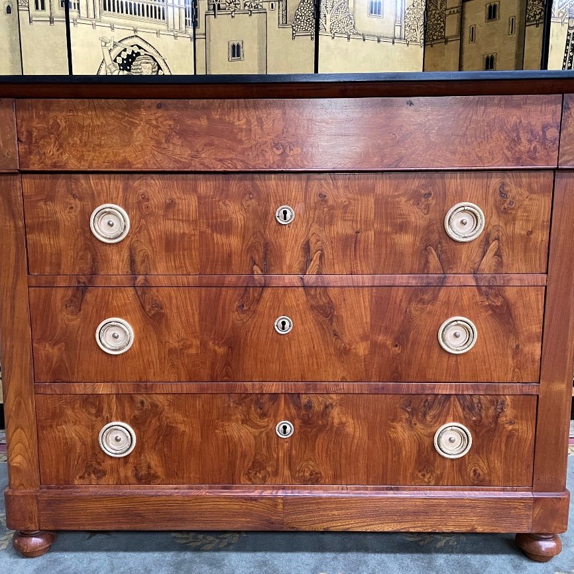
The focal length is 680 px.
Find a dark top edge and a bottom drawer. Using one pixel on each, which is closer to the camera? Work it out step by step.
Dark top edge: pixel (289, 84), depth ≈ 131.3 cm
Bottom drawer: pixel (298, 453), depth ≈ 147.3 cm
Comparison: 131.3 < 147.3
Closer: dark top edge
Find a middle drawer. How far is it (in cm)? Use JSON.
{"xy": [288, 223], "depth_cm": 139.7}
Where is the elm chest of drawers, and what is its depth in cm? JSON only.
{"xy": [286, 299], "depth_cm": 142.1}
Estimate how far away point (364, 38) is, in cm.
203.9
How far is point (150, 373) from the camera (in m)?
1.45
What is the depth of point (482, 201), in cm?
138.0
